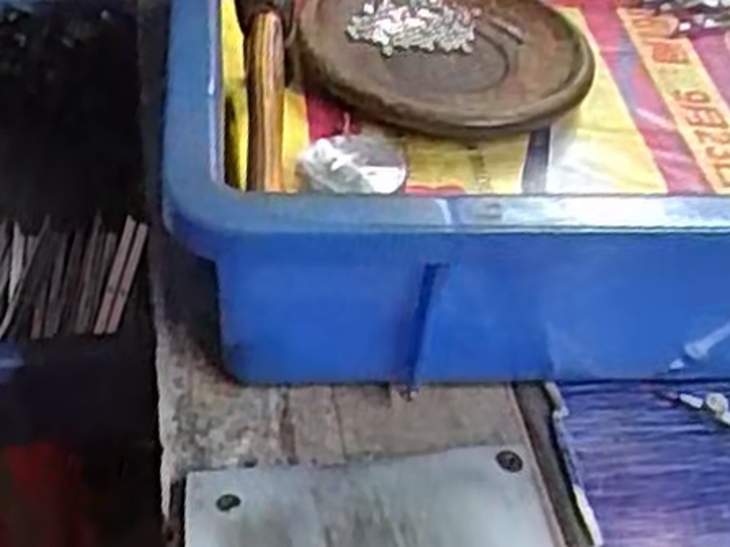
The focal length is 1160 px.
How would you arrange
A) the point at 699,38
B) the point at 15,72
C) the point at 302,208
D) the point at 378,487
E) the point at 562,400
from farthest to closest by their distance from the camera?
the point at 15,72 > the point at 699,38 > the point at 562,400 > the point at 378,487 > the point at 302,208

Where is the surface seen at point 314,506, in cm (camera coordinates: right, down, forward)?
(-1.3, 6.0, 30.1)

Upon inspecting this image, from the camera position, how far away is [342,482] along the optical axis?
30.8cm

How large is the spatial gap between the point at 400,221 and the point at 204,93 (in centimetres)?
6.9

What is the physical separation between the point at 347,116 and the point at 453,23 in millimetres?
82

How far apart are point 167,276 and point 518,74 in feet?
0.541

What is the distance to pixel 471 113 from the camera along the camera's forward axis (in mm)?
412

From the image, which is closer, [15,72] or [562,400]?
[562,400]

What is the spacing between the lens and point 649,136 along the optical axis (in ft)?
1.457

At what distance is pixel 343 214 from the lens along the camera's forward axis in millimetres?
275

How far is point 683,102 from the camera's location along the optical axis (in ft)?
1.502

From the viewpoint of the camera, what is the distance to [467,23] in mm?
471

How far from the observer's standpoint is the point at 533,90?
430 millimetres

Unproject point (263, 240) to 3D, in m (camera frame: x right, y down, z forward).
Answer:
(-0.024, -0.008, 0.276)

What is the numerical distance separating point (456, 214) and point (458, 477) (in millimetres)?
75

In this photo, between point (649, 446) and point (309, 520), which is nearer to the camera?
point (309, 520)

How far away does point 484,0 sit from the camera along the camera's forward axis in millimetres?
479

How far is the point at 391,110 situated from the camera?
1.342ft

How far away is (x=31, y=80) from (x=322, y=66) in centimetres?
20.5

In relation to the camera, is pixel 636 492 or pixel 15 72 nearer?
pixel 636 492

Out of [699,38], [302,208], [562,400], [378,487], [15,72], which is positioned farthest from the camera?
[15,72]

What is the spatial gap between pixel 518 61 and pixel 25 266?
23.4 cm

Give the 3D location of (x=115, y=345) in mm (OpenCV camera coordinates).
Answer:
(-101, 29, 474)
